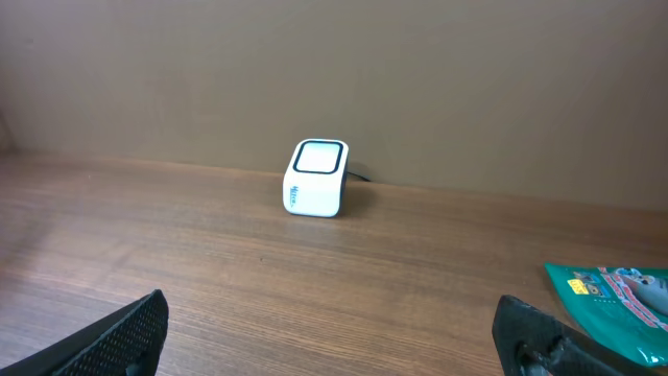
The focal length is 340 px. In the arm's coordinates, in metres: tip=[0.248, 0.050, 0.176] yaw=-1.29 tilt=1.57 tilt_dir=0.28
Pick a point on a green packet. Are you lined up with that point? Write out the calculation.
Green packet: pixel (613, 297)
Going straight down, the gripper lands: below the image
Gap right in the image ≈ 0.286 m
Gap up in the image ≈ 0.191 m
Image right, in the arm's axes = (cos(yaw), sin(yaw)) = (cos(-1.29), sin(-1.29)) = (0.277, -0.961)
Image up, in the arm's axes = (-sin(yaw), cos(yaw)) = (0.961, 0.277)
Move = gap right · image right + gap up · image up = 0.286 · (0.277, -0.961) + 0.191 · (0.961, 0.277) = (0.263, -0.222) m
Target = tip + move = (0.248, 0.050) + (0.263, -0.222) = (0.511, -0.172) m
Length of the move = √(0.263² + (-0.222)²) = 0.344 m
Lined up (within 0.02 m)? 0.344 ≥ 0.02, so no
